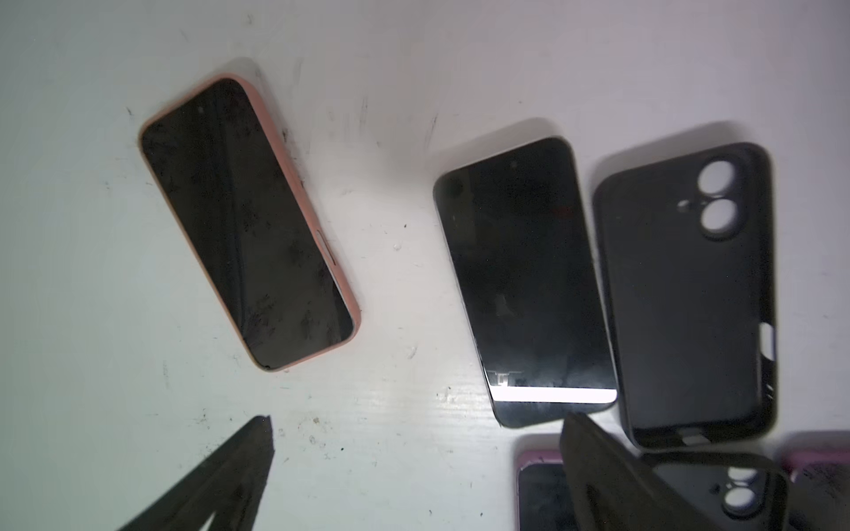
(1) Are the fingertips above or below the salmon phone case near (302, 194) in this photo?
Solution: Below
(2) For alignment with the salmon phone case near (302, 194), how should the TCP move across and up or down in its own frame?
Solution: Left 2.6 in and up 1.8 in
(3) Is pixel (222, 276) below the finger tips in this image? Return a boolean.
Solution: False
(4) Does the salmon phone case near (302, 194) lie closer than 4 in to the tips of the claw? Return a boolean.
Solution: False
